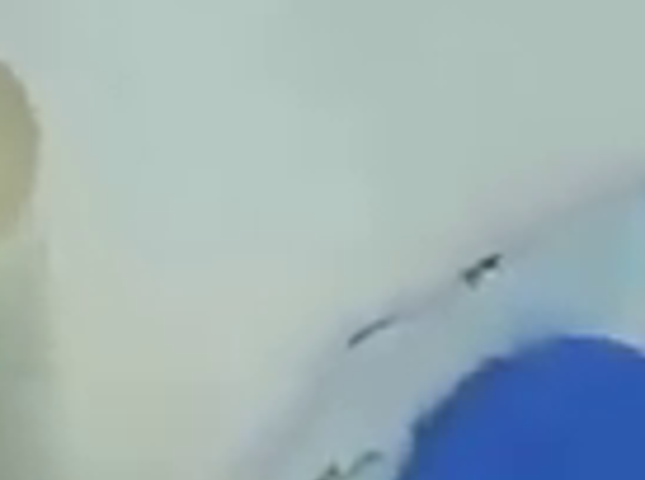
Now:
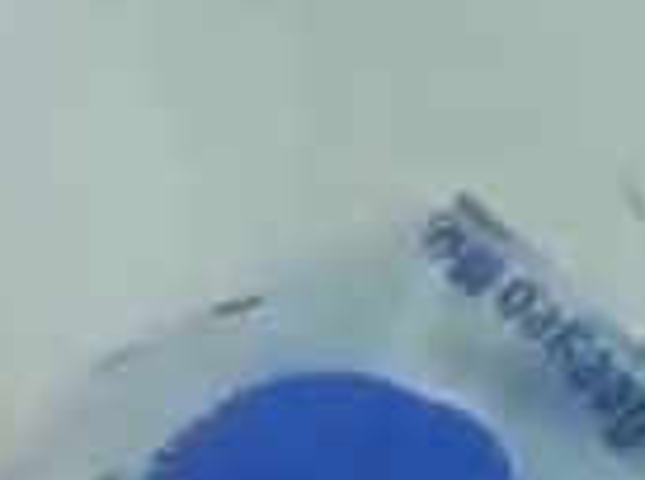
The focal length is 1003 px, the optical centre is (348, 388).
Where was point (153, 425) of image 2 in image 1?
[407, 400]
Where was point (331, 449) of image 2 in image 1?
[580, 417]
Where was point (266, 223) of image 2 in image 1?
[483, 171]
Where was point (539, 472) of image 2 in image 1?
out of view
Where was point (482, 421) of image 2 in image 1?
out of view
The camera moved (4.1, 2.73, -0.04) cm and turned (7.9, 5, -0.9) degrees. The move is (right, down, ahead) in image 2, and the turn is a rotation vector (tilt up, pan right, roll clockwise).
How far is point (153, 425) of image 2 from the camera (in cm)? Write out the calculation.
Same point in image 1: (407, 400)
Lens distortion: small
Corrected for the turn = (407, 400) rotated by (-7.9, -5, 0.9) degrees = (318, 540)
Parallax in x = 318 - 153 = 165 px
Pixels from centre = 318 - 348 = -30 px
Depth = (focal length · move right - pixels from centre · move ahead) / parallax = (1003 · 4.1 - (-30) · (-0.04)) / 165 = (4112.3 - 1.2) / 165 = 4111.1 / 165 = 24.9 cm
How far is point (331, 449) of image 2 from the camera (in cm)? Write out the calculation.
Same point in image 1: (580, 417)
Lens distortion: small
Corrected for the turn = (580, 417) rotated by (-7.9, -5, 0.9) degrees = (490, 558)
Parallax in x = 490 - 331 = 159 px
Pixels from centre = 490 - 348 = 142 px
Depth = (focal length · move right - pixels from centre · move ahead) / parallax = (1003 · 4.1 - 142 · (-0.04)) / 159 = (4112.3 - (-5.68)) / 159 = 4117.98 / 159 = 25.9 cm
